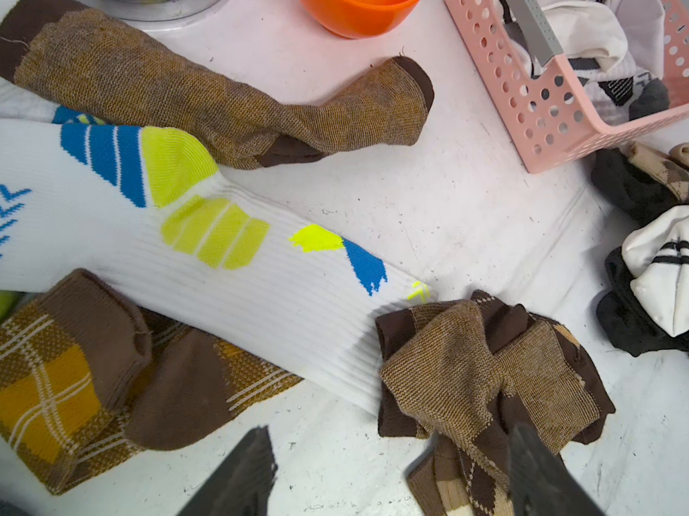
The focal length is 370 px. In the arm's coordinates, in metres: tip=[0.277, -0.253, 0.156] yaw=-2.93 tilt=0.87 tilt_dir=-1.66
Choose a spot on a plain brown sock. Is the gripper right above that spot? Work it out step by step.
Plain brown sock: at (203, 90)
Where the gripper would land: (298, 405)
Error right in the image ≈ -0.072 m
Error up in the image ≈ 0.161 m
Image right, in the arm's axes = (cos(yaw), sin(yaw)) = (cos(-2.93), sin(-2.93)) = (-0.978, -0.210)
Image up, in the arm's axes = (-sin(yaw), cos(yaw)) = (0.210, -0.978)
Move = error right · image right + error up · image up = -0.072 · (-0.978, -0.210) + 0.161 · (0.210, -0.978) = (0.104, -0.142) m
New position = tip + move = (0.277, -0.253) + (0.104, -0.142) = (0.381, -0.395) m
Length of the move = √(0.104² + (-0.142)²) = 0.176 m
Lined up (within 0.02 m)? 0.176 ≥ 0.02, so no
